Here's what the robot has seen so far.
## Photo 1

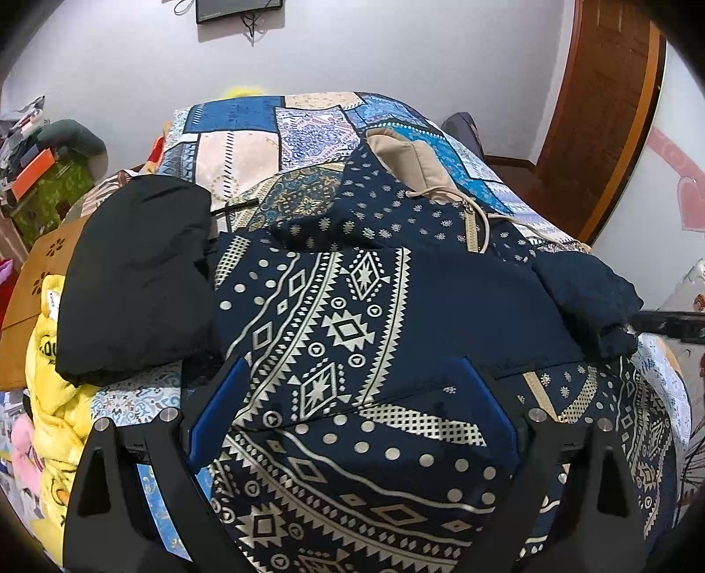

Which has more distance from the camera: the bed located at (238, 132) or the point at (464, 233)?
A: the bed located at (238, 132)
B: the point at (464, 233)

A: the bed located at (238, 132)

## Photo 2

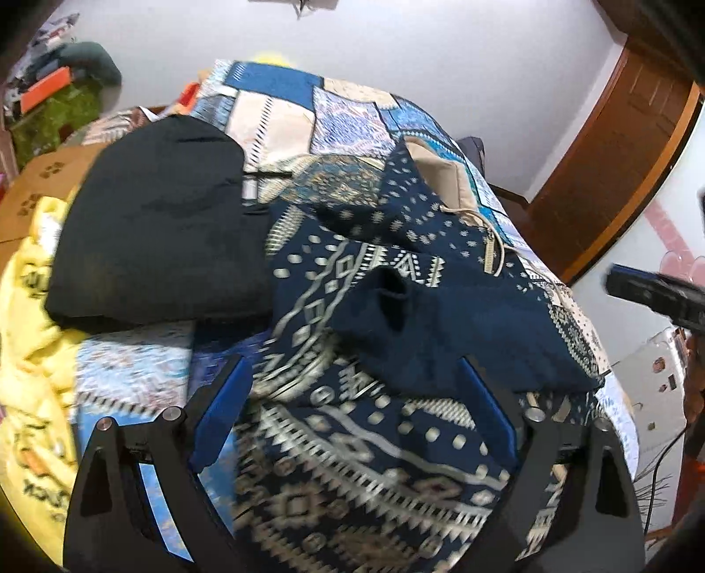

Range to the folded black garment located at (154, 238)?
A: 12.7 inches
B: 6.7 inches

B: 6.7 inches

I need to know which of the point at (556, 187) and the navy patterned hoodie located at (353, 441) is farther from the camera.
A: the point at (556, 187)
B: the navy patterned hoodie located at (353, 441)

A: the point at (556, 187)

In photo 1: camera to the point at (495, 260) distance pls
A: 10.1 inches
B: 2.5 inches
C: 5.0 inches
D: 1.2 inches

A: 10.1 inches

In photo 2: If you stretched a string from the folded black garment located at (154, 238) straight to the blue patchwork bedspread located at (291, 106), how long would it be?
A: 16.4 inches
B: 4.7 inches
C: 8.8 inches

A: 16.4 inches

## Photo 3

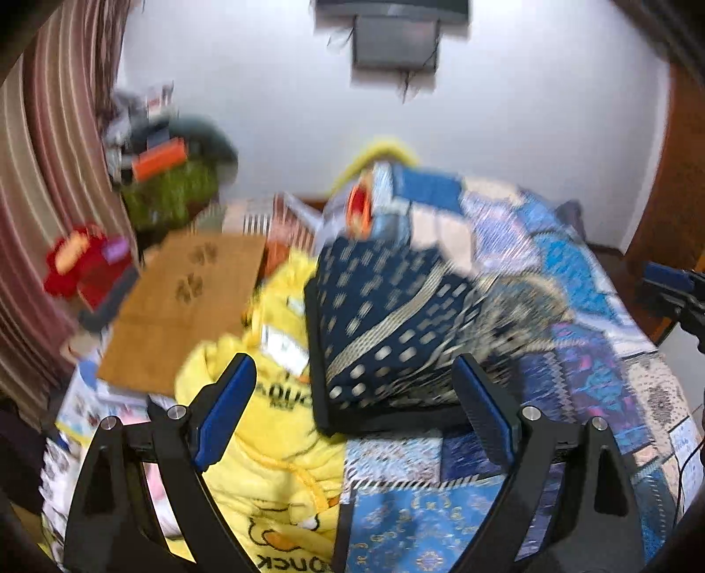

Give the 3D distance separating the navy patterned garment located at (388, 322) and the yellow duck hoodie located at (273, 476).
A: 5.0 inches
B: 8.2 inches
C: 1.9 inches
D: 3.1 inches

B: 8.2 inches

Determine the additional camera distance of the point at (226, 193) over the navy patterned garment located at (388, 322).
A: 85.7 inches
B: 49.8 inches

B: 49.8 inches

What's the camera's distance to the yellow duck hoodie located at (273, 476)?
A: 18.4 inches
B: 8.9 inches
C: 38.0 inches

B: 8.9 inches

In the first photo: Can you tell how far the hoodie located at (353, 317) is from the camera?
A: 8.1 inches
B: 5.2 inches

A: 8.1 inches

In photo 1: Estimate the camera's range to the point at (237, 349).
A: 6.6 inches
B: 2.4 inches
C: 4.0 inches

A: 6.6 inches

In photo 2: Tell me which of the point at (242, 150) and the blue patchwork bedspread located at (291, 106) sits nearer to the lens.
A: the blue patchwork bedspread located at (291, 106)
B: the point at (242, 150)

B: the point at (242, 150)

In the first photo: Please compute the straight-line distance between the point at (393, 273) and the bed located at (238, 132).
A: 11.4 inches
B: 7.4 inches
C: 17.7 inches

C: 17.7 inches

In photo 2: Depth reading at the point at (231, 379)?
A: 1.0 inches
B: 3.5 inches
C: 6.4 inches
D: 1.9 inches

B: 3.5 inches

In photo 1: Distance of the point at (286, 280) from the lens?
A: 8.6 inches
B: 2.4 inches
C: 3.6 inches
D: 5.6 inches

A: 8.6 inches

